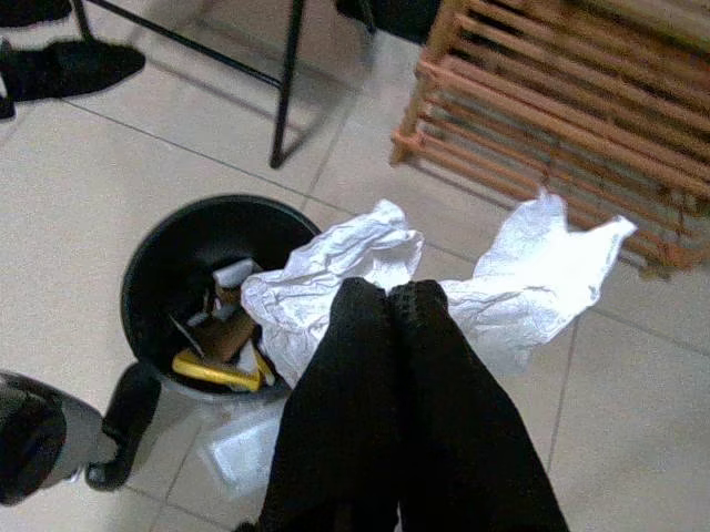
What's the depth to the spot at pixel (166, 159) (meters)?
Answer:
The depth of the spot at pixel (166, 159) is 0.814 m.
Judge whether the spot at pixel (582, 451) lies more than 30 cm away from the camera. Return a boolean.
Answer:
true
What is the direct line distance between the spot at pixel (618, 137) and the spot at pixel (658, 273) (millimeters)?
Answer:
The distance of the spot at pixel (618, 137) from the spot at pixel (658, 273) is about 338 mm.
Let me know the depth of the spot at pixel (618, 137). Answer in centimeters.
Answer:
In camera coordinates, the spot at pixel (618, 137) has a depth of 60.1 cm.
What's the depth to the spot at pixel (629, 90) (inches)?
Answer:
The spot at pixel (629, 90) is at a depth of 24.6 in.
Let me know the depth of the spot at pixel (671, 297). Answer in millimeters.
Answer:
The camera sees the spot at pixel (671, 297) at a depth of 826 mm.
